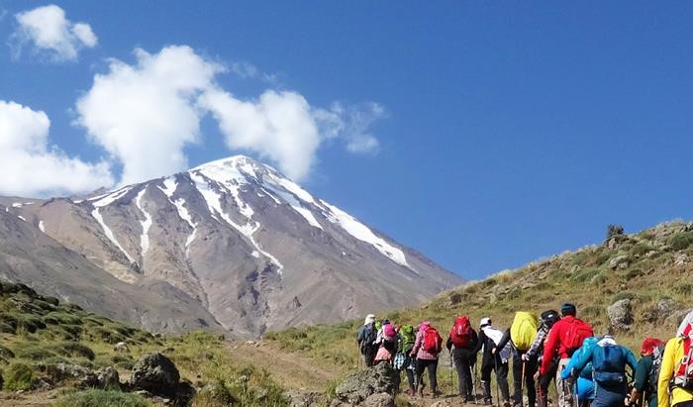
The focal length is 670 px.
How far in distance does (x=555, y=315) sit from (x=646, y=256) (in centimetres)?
1859

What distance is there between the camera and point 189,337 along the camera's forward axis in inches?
1321

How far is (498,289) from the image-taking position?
104 feet

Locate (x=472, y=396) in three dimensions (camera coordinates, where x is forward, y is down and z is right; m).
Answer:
(13.45, 3.86, 2.53)

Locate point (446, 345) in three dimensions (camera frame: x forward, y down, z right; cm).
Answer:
(1368, 288, 205)

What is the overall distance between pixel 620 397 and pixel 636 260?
21085 mm

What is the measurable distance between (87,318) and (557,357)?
1002 inches

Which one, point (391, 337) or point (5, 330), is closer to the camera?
point (391, 337)

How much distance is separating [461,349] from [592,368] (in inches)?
218

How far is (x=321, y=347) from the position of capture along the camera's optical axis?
28.0 m

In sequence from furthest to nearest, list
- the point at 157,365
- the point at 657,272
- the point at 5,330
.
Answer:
the point at 657,272
the point at 5,330
the point at 157,365

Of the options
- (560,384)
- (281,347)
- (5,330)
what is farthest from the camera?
(281,347)

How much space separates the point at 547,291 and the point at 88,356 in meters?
18.4

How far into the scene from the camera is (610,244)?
101 feet

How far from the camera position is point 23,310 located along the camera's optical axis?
23797 mm

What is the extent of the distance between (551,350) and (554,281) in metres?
20.8

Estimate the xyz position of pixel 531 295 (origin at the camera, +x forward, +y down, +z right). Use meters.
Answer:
(27.88, 3.82, 7.66)

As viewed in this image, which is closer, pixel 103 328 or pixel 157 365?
pixel 157 365

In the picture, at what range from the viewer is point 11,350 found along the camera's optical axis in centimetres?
1470

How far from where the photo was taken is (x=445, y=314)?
30297mm

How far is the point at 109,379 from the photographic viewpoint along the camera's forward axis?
11508 millimetres

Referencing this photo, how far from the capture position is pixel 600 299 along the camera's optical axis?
23.2m
